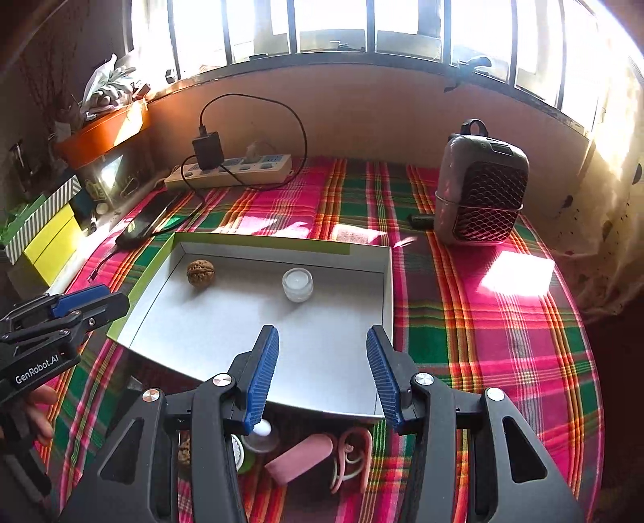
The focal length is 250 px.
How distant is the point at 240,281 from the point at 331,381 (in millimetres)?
134

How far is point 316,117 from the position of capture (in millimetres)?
406

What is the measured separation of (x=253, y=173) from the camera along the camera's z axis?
1.240 ft

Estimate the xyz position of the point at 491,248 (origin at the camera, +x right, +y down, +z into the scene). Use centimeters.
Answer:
(22.4, -2.9, 26.7)

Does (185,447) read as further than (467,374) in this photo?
No

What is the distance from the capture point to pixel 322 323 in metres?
0.21

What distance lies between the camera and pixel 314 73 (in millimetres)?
341

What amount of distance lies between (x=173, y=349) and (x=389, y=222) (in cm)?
28.4

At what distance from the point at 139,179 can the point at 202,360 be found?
0.53 metres

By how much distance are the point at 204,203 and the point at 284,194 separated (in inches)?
5.39

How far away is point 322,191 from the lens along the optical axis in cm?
36.4

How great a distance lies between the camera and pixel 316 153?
0.46 meters

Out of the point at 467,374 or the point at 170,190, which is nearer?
the point at 467,374

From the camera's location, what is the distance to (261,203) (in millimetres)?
344

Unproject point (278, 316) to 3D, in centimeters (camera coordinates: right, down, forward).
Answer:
(-3.6, 4.1, 21.3)

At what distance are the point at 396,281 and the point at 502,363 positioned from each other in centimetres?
13.4

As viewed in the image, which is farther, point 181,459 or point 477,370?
point 477,370

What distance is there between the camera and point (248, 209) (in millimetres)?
337

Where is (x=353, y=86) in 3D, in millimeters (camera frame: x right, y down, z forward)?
(59, -327, 349)

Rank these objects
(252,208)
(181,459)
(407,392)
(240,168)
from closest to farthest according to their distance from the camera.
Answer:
(407,392) → (181,459) → (252,208) → (240,168)

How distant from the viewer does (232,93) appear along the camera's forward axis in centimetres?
38.3

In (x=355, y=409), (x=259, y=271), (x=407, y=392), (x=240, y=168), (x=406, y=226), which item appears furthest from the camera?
(x=240, y=168)

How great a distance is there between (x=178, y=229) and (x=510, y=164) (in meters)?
0.43
